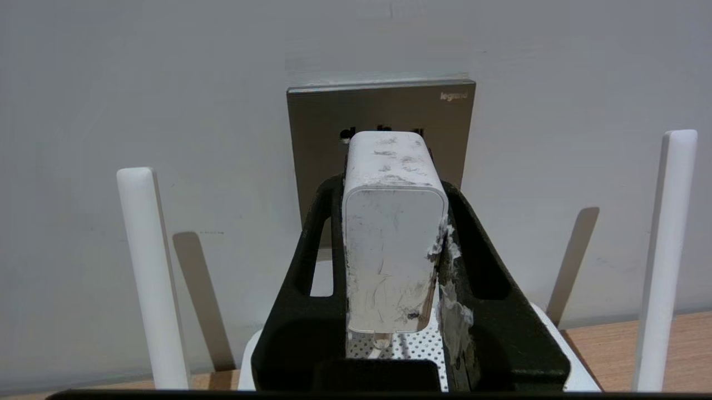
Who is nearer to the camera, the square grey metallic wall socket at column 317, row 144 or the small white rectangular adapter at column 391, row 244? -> That would be the small white rectangular adapter.
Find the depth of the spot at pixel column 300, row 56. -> 15 centimeters or so.
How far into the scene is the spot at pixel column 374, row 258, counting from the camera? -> It's 9 centimeters away.
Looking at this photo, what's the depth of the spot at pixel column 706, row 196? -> I'd estimate 22 centimeters.
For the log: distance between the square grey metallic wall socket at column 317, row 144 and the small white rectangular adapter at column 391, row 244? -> Approximately 9 centimeters.
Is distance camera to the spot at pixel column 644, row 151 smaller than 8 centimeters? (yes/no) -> No
